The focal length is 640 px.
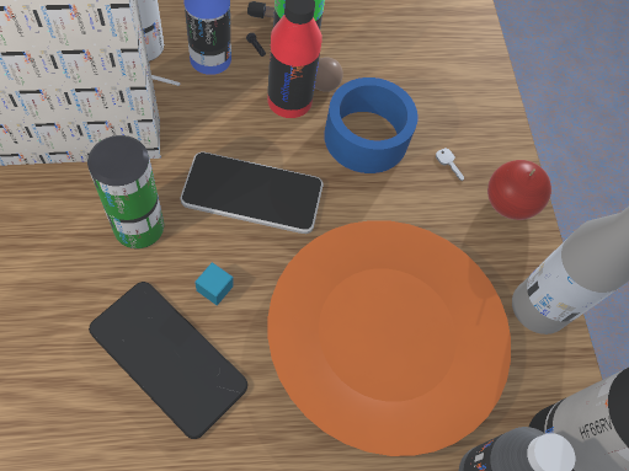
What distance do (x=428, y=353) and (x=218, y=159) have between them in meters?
0.308

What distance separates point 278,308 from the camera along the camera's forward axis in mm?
632

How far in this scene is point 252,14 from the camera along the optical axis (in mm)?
815

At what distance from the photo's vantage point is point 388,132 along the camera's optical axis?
29.97 inches

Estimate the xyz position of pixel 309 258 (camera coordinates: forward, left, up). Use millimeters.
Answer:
(661, 6, -24)

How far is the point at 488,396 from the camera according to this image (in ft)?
2.015

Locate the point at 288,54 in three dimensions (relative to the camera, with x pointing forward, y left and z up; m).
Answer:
(0.663, 0.027, 0.187)

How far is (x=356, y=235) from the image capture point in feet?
2.228

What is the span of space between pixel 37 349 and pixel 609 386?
50.1cm

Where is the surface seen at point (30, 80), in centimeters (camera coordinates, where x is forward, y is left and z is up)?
(57.7, 26.1, 14.2)

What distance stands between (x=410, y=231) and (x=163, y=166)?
0.282 m

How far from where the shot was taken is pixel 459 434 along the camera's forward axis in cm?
59.4

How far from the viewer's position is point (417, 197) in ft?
2.376

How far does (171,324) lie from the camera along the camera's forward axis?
2.031 feet

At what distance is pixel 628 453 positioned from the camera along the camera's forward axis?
47.2 cm
